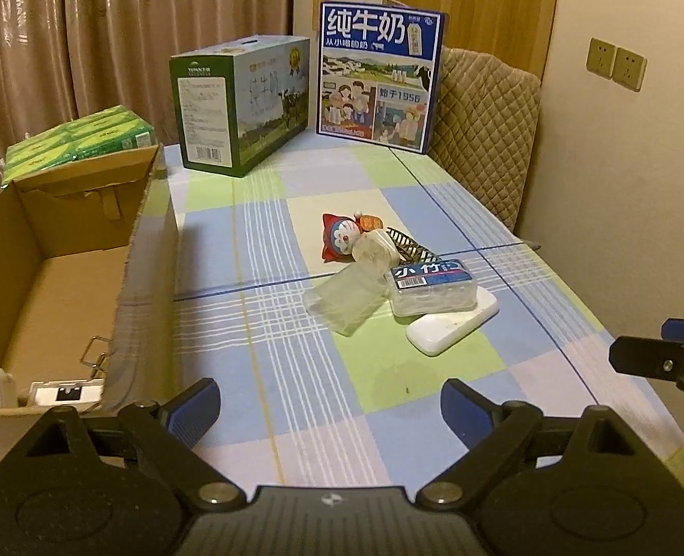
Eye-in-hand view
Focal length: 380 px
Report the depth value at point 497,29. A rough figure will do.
about 72 cm
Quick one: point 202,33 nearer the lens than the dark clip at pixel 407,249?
nope
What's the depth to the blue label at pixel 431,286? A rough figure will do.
about 36 cm
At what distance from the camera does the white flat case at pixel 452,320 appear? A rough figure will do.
about 36 cm
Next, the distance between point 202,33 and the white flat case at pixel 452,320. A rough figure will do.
about 142 cm
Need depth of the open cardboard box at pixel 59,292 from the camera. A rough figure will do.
about 36 cm
